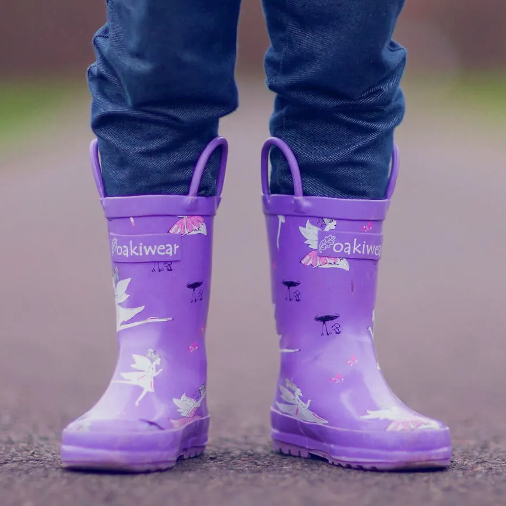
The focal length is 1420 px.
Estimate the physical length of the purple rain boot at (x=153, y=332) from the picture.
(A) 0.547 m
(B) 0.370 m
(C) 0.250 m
(C)
